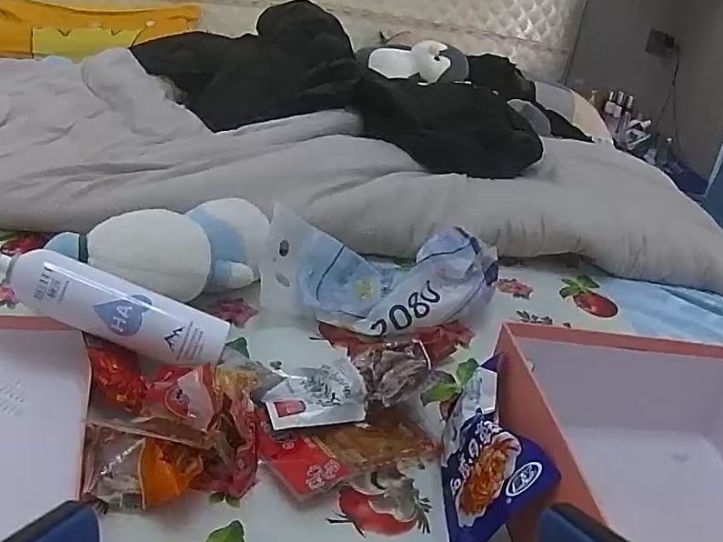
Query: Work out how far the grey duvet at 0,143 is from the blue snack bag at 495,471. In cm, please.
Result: around 88.5 centimetres
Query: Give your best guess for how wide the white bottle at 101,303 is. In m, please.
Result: around 0.057 metres
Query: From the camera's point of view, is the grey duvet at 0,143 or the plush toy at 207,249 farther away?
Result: the grey duvet
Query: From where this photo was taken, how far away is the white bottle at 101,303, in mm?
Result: around 595 millimetres
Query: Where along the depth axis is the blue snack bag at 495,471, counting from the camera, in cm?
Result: around 50.5 centimetres
